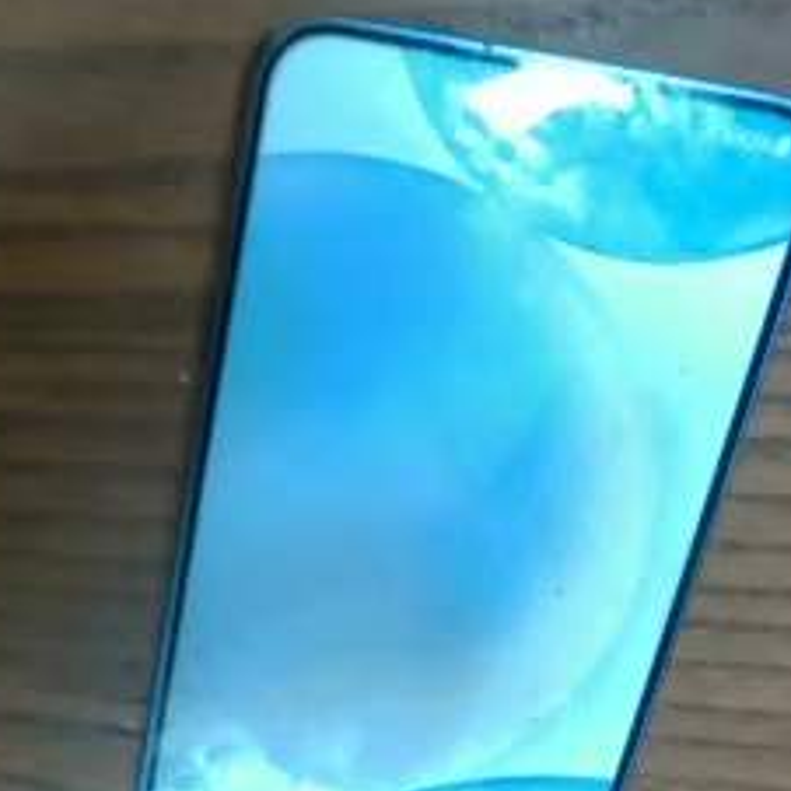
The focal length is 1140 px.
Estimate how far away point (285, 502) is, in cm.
16.4
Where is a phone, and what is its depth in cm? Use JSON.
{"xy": [523, 225], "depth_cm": 14.9}
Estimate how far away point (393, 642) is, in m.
0.171
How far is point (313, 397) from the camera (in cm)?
15.8
